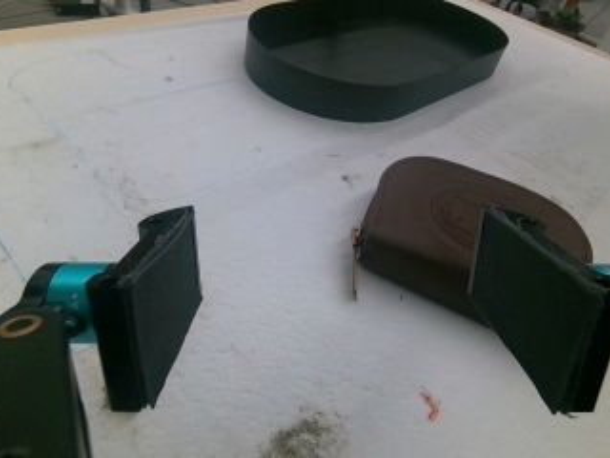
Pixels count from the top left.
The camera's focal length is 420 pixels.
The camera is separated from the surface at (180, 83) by 0.303 metres.
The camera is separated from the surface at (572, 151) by 0.333 metres.
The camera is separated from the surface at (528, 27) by 0.565 metres.
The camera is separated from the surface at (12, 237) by 0.184 metres.
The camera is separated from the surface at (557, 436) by 0.164 metres.
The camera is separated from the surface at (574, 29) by 2.927 metres.
